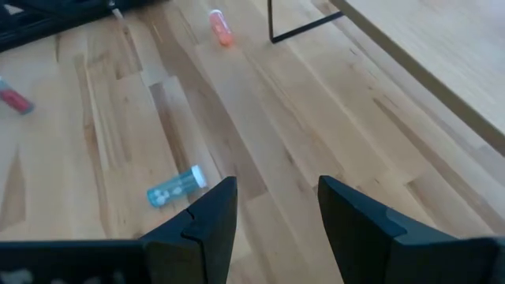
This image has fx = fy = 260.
(1) Measuring how far the blue bottle near (x=175, y=187) is from the red bottle near (x=14, y=99), with the tape's end hooked on the red bottle near (x=14, y=99), which way does the tape run across the photo: right or left?
1) right 2) left
Solution: 1
(2) Viewing this image upside down (turned, not mirrored), which side of the pink bottle near (x=219, y=27) is the red bottle near (x=14, y=99) on, left or right?
1) right 2) left
Solution: 1
(3) Should a hand pushing the blue bottle near (x=175, y=187) toward the gripper rest on its left side, camera's view?
1) no 2) yes
Solution: 2
